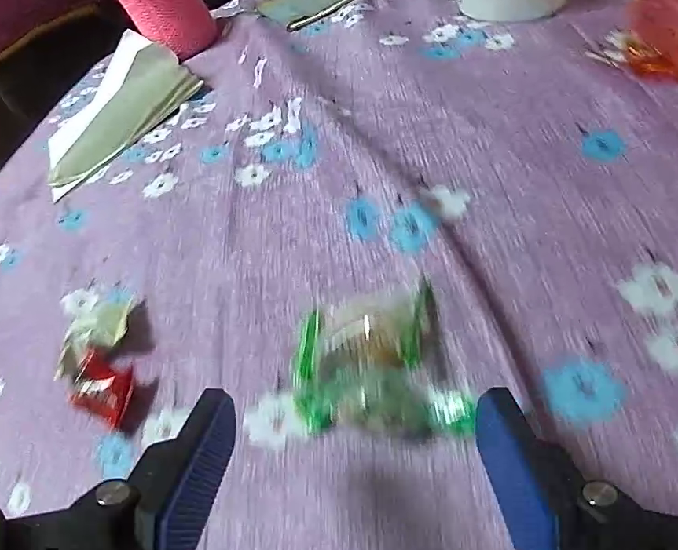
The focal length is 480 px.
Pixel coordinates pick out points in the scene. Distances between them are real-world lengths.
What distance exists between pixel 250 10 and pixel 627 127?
1.451 feet

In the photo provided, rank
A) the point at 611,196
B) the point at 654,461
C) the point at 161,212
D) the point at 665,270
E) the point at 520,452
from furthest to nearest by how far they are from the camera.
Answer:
1. the point at 161,212
2. the point at 611,196
3. the point at 665,270
4. the point at 654,461
5. the point at 520,452

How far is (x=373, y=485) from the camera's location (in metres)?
0.145

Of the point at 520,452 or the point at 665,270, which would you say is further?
the point at 665,270

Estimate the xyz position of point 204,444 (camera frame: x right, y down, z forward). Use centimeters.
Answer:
(-2.9, 3.6, 9.6)

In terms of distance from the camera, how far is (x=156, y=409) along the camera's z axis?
0.194 m

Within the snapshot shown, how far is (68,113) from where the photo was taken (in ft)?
1.724

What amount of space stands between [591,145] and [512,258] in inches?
3.11

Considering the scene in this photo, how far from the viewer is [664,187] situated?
0.570ft

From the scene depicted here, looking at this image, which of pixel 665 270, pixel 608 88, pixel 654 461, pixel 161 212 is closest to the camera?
pixel 654 461

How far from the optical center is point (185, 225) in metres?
0.263

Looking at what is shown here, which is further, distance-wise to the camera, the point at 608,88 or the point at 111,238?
the point at 111,238

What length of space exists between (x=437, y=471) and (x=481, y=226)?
10.4 cm

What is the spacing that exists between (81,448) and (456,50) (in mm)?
322

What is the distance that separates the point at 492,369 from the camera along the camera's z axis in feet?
0.479

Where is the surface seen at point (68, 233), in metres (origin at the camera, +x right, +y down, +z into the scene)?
(-0.200, -0.030, 0.316)

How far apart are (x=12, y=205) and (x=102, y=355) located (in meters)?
0.306

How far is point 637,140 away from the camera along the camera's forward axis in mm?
194

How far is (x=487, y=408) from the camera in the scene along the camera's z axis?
4.33 inches

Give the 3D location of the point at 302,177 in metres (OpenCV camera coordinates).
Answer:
(-0.019, -0.052, 0.255)

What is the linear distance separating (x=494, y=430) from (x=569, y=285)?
8.5cm

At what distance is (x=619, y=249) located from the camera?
0.166m

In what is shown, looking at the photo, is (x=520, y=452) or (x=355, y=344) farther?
(x=355, y=344)
